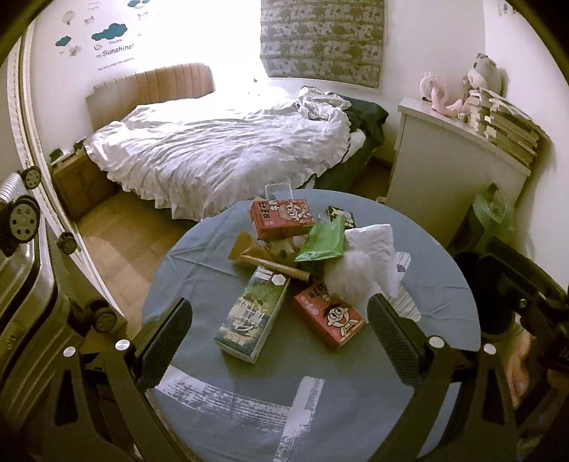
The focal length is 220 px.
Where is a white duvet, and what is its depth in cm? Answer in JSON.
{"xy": [221, 153], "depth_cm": 84.1}
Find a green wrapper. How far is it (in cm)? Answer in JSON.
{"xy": [324, 243], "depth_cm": 29.2}
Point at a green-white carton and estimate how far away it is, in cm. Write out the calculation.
Pixel: (253, 313)
Opposite edges: (234, 303), (273, 323)
Span in the image = √((273 - 234)² + (323 - 303)²) = 44 px
Actual span ≈ 5.2 cm
Depth = focal length × actual span / span in the image = 220 × 5.2 / 44 = 26.0 cm
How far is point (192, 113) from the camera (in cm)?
162.8
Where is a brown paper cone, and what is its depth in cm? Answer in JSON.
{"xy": [270, 265], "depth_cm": 29.6}
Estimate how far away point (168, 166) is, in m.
0.889
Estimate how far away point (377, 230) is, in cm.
29.2
